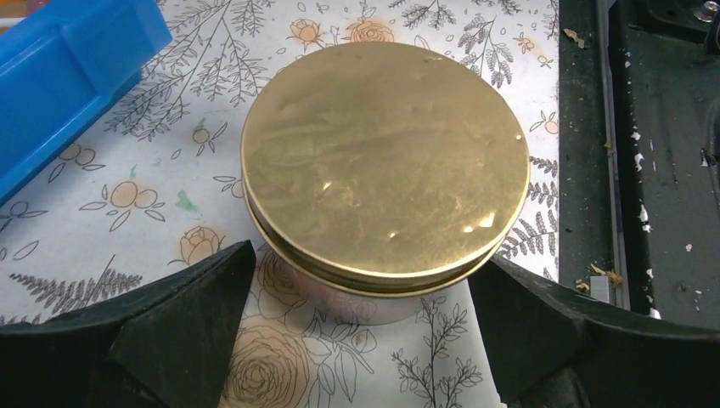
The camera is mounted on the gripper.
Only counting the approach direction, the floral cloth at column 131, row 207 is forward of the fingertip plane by 21 mm.
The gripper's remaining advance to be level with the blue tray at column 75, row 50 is 48 mm.
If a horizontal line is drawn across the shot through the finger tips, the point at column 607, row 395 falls below it.
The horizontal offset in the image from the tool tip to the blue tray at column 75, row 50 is 104 mm to the left.
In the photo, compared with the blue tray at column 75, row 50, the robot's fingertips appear lower.
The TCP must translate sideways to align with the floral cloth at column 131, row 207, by 99 mm to the left.
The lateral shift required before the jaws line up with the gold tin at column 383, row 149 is 8 mm to the right.
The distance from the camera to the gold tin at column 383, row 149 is 100 mm.
